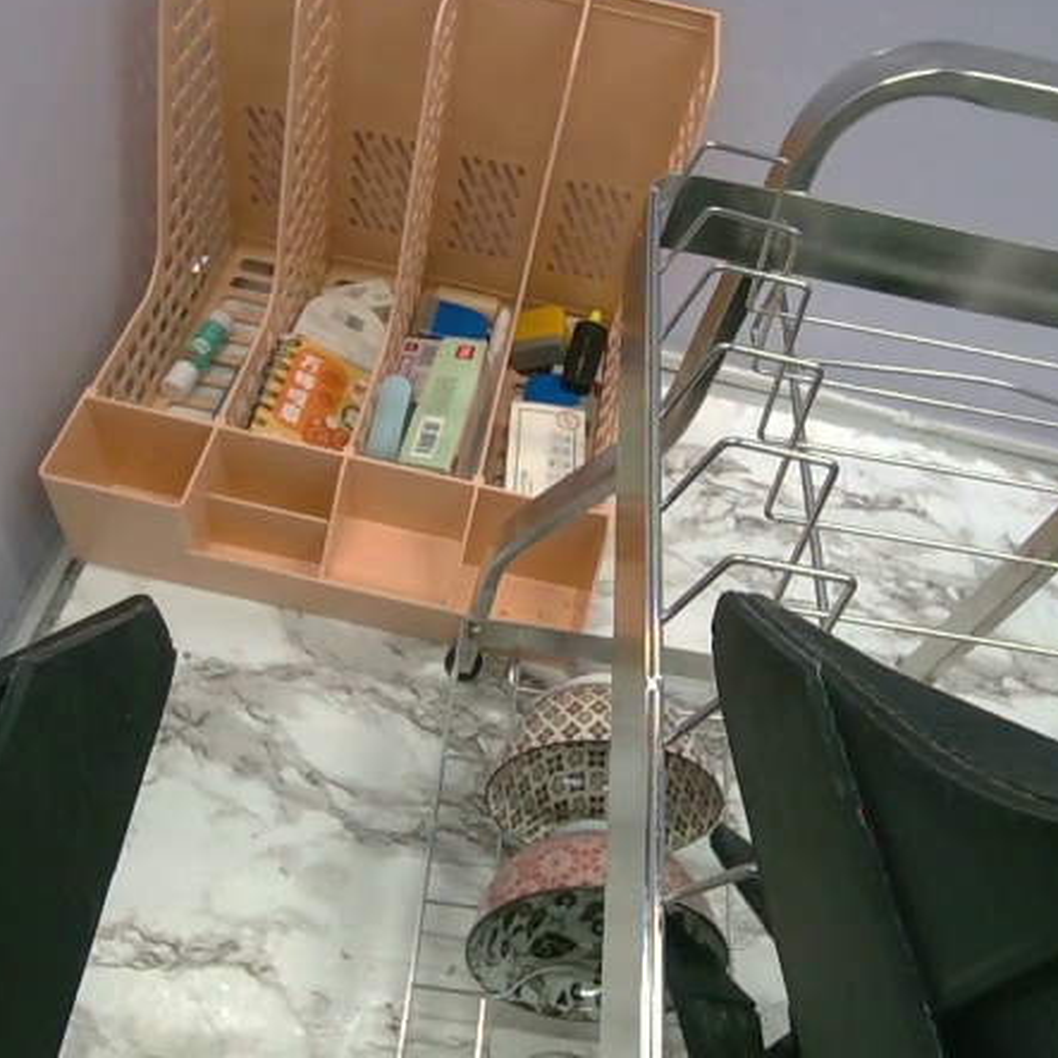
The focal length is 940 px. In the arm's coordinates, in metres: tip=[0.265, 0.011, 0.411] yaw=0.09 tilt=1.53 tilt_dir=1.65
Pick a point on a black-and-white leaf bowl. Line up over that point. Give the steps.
Black-and-white leaf bowl: at (562, 951)
Spot straight below the gripper: (360, 1022)
Error right in the image ≈ 0.084 m
Error up in the image ≈ 0.015 m
Image right, in the arm's axes = (cos(yaw), sin(yaw)) = (cos(0.09), sin(0.09)) = (0.996, 0.090)
Image up, in the arm's axes = (-sin(yaw), cos(yaw)) = (-0.090, 0.996)
Move = error right × image right + error up × image up = 0.084 × (0.996, 0.090) + 0.015 × (-0.090, 0.996) = (0.082, 0.022) m
Target = tip + move = (0.265, 0.011) + (0.082, 0.022) = (0.347, 0.033) m
Distance to move = √(0.082² + 0.022²) = 0.085 m
Lined up to begin with (within 0.02 m)? 0.085 ≥ 0.02, so no
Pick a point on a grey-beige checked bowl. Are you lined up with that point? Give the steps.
Grey-beige checked bowl: at (552, 786)
Spot straight below the gripper: (360, 1022)
Error right in the image ≈ 0.079 m
Error up in the image ≈ 0.082 m
Image right, in the arm's axes = (cos(yaw), sin(yaw)) = (cos(0.09), sin(0.09)) = (0.996, 0.090)
Image up, in the arm's axes = (-sin(yaw), cos(yaw)) = (-0.090, 0.996)
Move = error right × image right + error up × image up = 0.079 × (0.996, 0.090) + 0.082 × (-0.090, 0.996) = (0.071, 0.089) m
Target = tip + move = (0.265, 0.011) + (0.071, 0.089) = (0.336, 0.100) m
Distance to move = √(0.071² + 0.089²) = 0.114 m
Lined up (within 0.02 m)? 0.114 ≥ 0.02, so no
